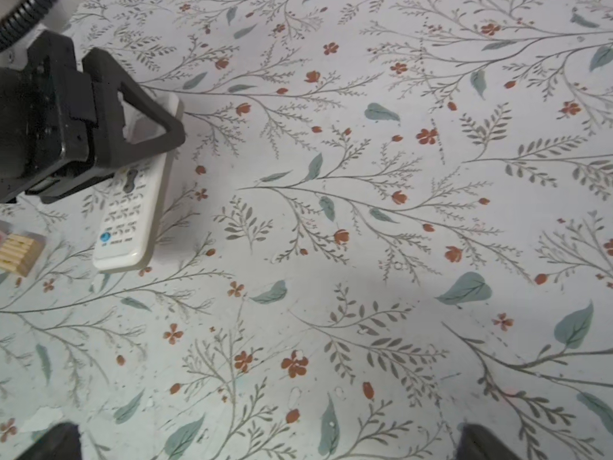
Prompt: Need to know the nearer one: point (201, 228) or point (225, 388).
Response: It looks like point (225, 388) is nearer.

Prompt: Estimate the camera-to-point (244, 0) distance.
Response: It's roughly 45.9 cm from the lens.

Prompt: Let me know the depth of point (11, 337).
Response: It's roughly 29.1 cm from the lens.

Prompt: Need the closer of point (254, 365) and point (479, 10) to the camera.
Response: Point (254, 365) is nearer the lens.

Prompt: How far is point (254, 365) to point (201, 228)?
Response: Close to 11.7 cm.

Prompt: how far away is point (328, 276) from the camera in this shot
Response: About 28.3 cm.

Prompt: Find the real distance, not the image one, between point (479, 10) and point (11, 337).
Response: My estimate is 50.4 cm.

